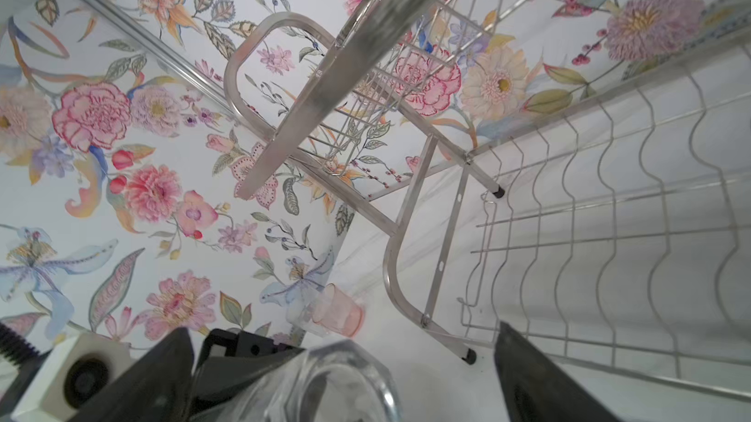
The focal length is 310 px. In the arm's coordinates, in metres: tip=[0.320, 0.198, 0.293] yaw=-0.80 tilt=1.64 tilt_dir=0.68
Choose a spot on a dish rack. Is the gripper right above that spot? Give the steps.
Dish rack: at (648, 342)
Where the gripper would land: (377, 370)
Gap right in the image ~ 0.059 m
Gap up in the image ~ 0.117 m
Image right, in the arm's axes = (cos(yaw), sin(yaw)) = (cos(-0.80), sin(-0.80)) = (0.697, -0.717)
Image up, in the arm's axes = (-sin(yaw), cos(yaw)) = (0.717, 0.697)
Move = gap right * image right + gap up * image up = 0.059 * (0.697, -0.717) + 0.117 * (0.717, 0.697) = (0.125, 0.039) m
Target = tip + move = (0.320, 0.198) + (0.125, 0.039) = (0.445, 0.237) m
Distance to move = sqrt(0.125**2 + 0.039**2) = 0.131 m
Lined up (within 0.02 m)? 0.131 >= 0.02, so no
